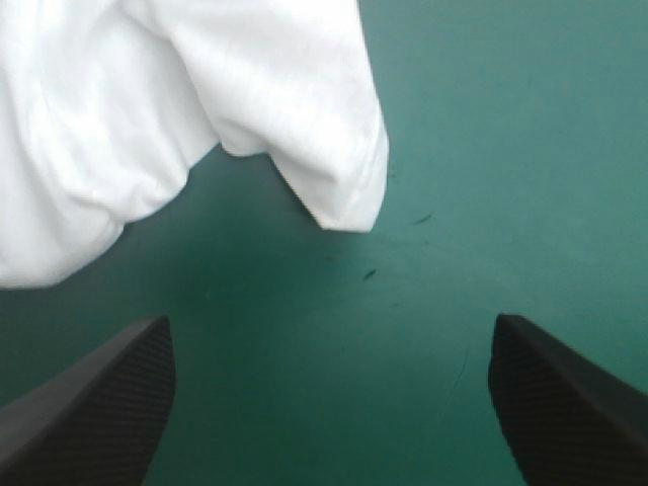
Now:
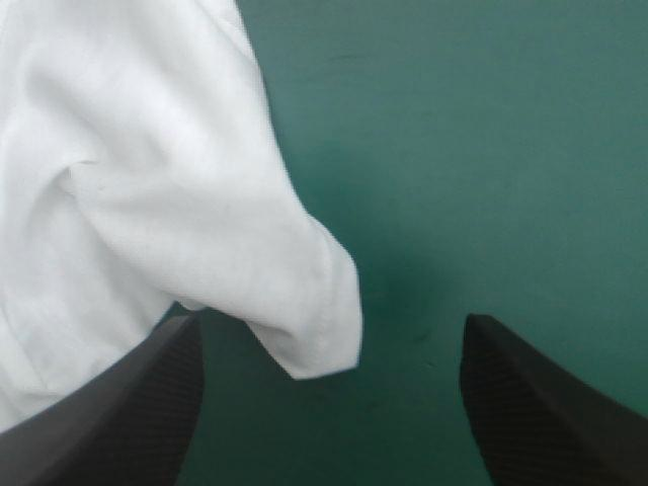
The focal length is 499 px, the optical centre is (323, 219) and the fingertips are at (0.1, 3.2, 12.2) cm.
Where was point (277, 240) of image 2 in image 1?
[342, 90]
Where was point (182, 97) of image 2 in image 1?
out of view
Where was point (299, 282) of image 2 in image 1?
[352, 135]
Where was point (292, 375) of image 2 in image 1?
[321, 223]
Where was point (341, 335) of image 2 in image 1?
[369, 195]
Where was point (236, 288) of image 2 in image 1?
[298, 126]
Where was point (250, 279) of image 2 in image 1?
[311, 122]
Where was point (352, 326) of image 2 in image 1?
[379, 189]
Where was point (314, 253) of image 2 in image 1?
[369, 112]
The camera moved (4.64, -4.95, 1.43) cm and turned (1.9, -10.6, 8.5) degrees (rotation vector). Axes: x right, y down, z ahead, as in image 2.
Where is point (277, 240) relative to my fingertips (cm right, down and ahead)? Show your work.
Same point in image 1: (342, 90)
Lens distortion: small
With the camera's turn undone = (342, 90) rotated by (-1.9, 10.6, -8.5) degrees = (417, 97)
Parallax in y = 97 - 240 = -143 px
Pixels from centre = 97 - 219 = -122 px
Depth = (focal length × move down - pixels from centre × move ahead) / parallax = (499 × (-4.95) - (-122) × 1.43) / (-143) = (-2470.05 - (-174.46)) / (-143) = -2295.59 / (-143) = 16.1 cm
Right of the camera = (x - centre x) × depth / focal length = (277 - 323) × 16.1 / 499 = -1.5 cm
Down from the camera = (y - centre y) × depth / focal length = (240 - 219) × 16.1 / 499 = 0.7 cm
Offset = (right, down, depth) - fingertips = (-1.5, 0.7, 16.1) - (0.1, 3.2, 12.2) = (-1.6, -2.5, 3.9) cm
If I closed now, would that point be between the fingertips? no
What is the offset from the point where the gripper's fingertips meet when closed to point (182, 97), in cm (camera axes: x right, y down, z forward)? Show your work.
Same point in image 1: out of view, so can't triangulate
Depth ≈ 17.4 cm
Right of the camera = (x - centre x) × depth / focal length = (182 - 323) × 17.4 / 499 = -4.9 cm
Down from the camera = (y - centre y) × depth / focal length = (97 - 219) × 17.4 / 499 = -4.3 cm
Offset = (right, down, depth) - fingertips = (-4.9, -4.3, 17.4) - (0.1, 3.2, 12.2) = (-5.0, -7.5, 5.2) cm
If I closed now, would that point be between the fingertips? no
